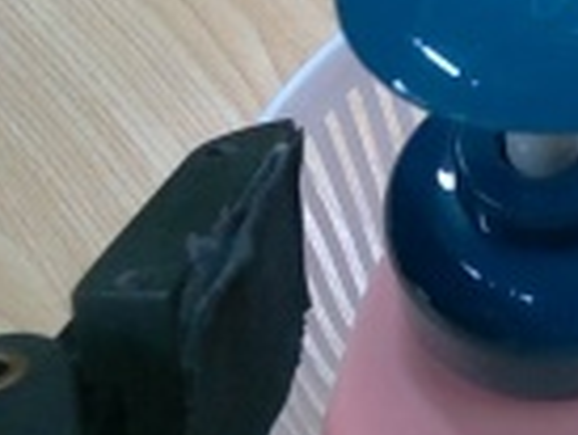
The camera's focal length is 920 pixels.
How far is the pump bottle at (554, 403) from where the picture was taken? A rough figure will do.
Maybe 4 inches.
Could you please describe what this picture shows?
A dark gripper finger with a worn pad is beside a pink bottle with a shiny blue top, with a pale slotted plastic item and a light wood-grain surface beneath them.
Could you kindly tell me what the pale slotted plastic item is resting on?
A light wood-grain surface
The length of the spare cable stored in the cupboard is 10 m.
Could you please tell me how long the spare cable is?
10 m
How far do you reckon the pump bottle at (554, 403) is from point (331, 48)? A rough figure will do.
Looks like 3 inches.
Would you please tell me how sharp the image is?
The image is rather soft and blurry, with little fine detail.
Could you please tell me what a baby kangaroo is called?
A joey
